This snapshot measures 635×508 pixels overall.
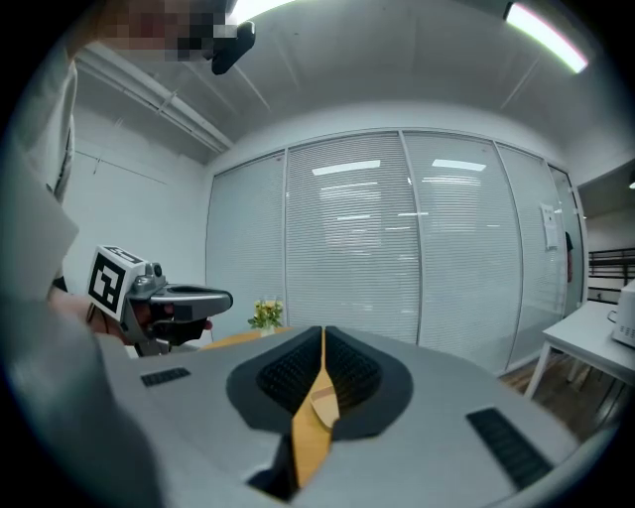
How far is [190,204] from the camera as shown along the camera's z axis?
147.1cm

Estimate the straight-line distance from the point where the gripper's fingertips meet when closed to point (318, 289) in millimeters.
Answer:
1064

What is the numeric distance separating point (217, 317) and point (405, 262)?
1.93 meters

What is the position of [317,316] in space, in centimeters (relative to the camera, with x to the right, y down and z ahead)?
(-0.8, 50.6, 113.6)

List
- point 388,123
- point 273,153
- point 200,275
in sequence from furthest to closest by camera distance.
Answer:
point 200,275 → point 273,153 → point 388,123

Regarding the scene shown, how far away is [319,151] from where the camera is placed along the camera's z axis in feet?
3.96

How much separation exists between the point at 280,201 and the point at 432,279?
4.485 ft

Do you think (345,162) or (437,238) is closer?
(437,238)

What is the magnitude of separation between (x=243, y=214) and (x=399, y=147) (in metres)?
1.56

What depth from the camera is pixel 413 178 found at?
98.3 cm

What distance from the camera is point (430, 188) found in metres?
0.95

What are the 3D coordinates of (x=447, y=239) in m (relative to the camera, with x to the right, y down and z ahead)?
(0.947, -0.093, 0.899)

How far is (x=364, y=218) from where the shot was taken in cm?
108.1

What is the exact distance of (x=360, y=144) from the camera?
1.11 metres

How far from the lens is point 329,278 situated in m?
1.13

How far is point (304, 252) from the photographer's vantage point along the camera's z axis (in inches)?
46.87

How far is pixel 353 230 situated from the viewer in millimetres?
1100

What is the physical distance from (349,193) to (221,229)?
4.451ft

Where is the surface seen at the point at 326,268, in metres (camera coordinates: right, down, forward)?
(0.061, 0.123, 1.138)

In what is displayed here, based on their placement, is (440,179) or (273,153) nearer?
(440,179)

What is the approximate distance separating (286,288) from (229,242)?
0.79 metres

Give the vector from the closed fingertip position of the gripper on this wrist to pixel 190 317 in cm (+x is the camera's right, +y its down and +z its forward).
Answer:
(-14.8, 2.7, 3.4)

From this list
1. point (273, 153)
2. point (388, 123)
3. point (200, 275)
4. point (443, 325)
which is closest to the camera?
point (443, 325)

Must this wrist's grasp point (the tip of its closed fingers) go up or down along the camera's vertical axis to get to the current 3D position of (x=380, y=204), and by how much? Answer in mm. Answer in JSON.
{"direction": "up", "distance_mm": 410}

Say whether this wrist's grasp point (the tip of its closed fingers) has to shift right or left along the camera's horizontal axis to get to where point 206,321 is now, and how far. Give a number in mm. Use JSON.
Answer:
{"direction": "left", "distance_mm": 163}

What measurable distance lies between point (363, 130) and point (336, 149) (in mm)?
302

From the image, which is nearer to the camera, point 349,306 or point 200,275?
point 349,306
